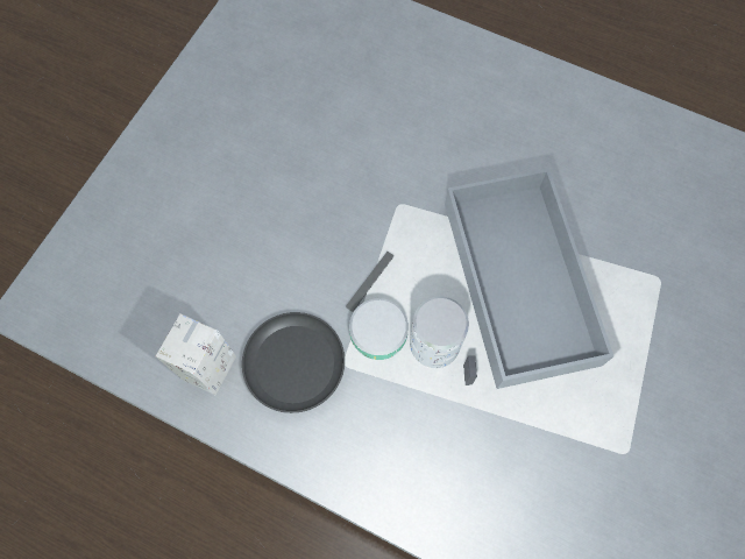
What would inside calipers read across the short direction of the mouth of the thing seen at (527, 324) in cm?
15
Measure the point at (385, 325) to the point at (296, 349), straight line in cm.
14
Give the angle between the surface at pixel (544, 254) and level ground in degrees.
0
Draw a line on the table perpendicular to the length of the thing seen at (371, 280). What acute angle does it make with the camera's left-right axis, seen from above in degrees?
36
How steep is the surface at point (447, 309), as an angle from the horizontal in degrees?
0
